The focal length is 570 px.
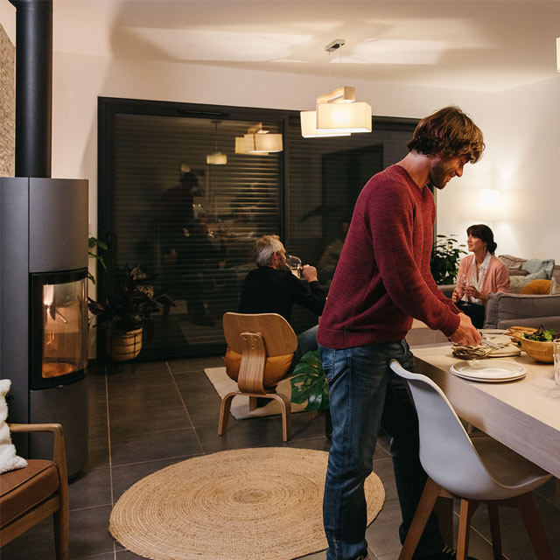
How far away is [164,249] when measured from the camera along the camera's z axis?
5.36 metres

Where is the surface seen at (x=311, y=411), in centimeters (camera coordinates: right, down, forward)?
(21, 85, 371)

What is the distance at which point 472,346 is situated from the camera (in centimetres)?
178

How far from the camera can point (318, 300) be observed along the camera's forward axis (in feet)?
11.3

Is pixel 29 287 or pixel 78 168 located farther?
pixel 78 168

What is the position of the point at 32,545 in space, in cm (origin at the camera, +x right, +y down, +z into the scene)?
(-95, 102, 221)

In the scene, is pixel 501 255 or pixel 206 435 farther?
pixel 501 255

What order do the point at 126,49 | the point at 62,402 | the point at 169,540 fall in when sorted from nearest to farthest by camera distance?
the point at 169,540
the point at 62,402
the point at 126,49

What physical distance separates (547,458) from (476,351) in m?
0.61

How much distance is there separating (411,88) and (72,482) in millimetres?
5104

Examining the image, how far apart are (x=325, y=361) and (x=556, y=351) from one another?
2.19 feet

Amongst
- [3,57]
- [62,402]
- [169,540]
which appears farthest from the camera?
[3,57]

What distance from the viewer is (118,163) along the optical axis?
17.0 feet

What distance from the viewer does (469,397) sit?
1.62 metres

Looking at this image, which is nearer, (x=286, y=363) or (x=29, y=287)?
(x=29, y=287)

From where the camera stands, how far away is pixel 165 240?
17.6ft

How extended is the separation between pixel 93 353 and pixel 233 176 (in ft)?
6.91

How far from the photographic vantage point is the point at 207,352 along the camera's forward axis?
18.1ft

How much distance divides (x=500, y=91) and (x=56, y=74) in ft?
15.3

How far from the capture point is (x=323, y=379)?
10.6ft

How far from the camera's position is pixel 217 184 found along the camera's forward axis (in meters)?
5.50

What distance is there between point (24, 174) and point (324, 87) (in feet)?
12.3

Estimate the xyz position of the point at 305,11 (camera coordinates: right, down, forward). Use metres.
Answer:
(0.17, -1.80, 3.84)
